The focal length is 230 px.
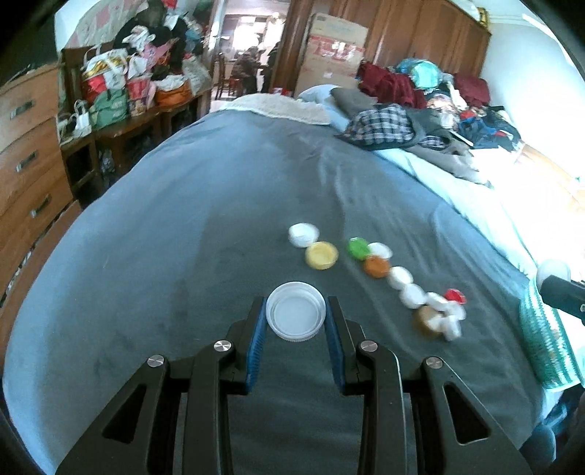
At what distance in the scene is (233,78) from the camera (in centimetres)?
290.7

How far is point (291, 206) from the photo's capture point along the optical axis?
30.4 centimetres

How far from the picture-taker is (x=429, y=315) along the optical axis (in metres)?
0.204

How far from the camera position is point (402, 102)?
3.737 ft

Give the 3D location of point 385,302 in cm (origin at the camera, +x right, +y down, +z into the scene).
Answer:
(10.0, 5.9, 21.8)

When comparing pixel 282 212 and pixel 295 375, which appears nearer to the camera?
pixel 295 375

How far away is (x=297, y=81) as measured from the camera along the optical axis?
1.218m

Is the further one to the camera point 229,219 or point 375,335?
point 229,219

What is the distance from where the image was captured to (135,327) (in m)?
0.138

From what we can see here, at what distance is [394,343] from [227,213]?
9.20 inches

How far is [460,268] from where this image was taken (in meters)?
0.303

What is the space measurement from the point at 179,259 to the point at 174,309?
0.055 meters

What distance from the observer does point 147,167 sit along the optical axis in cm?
30.1

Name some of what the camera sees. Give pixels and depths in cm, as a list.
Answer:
- grey bedspread (182, 237): 21.9 cm
- wide white lid (295, 315): 11.2 cm
- side table (127, 126): 69.7 cm

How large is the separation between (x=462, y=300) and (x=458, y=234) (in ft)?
0.770

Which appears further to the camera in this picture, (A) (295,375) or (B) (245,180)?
(B) (245,180)

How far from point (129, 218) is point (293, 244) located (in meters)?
0.203

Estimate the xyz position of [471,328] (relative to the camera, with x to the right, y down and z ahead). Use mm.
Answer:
(238, 109, 209)
